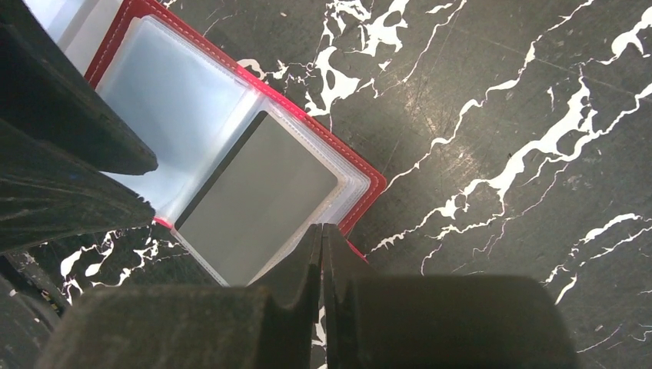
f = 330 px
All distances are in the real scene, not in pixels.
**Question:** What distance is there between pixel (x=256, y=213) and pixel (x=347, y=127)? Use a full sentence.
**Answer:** A string stretched from pixel (x=256, y=213) to pixel (x=347, y=127) would measure 6.6 cm.

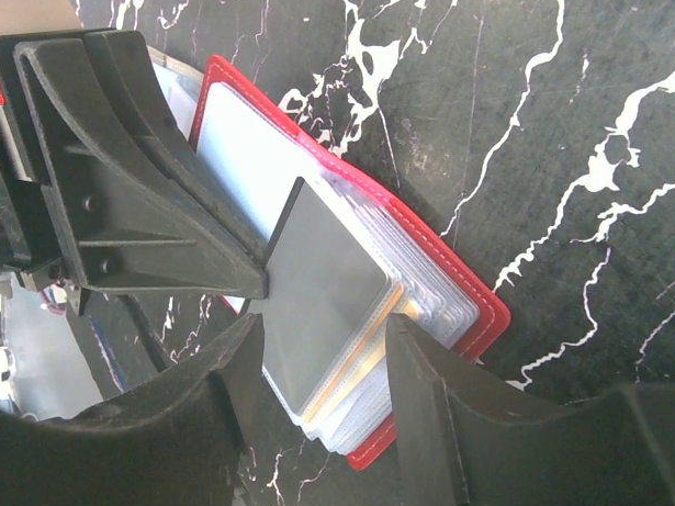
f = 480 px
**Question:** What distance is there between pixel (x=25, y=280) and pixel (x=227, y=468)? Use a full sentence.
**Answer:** A string stretched from pixel (x=25, y=280) to pixel (x=227, y=468) would measure 14.6 cm.

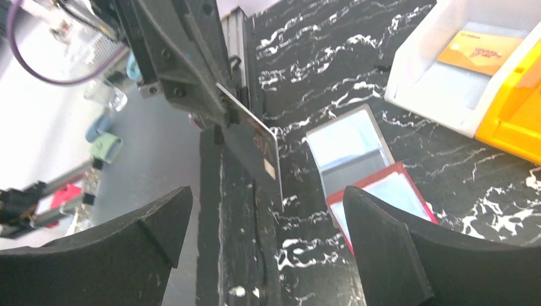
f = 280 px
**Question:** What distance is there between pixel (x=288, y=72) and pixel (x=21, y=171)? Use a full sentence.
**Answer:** A string stretched from pixel (x=288, y=72) to pixel (x=21, y=171) would measure 138.6 cm.

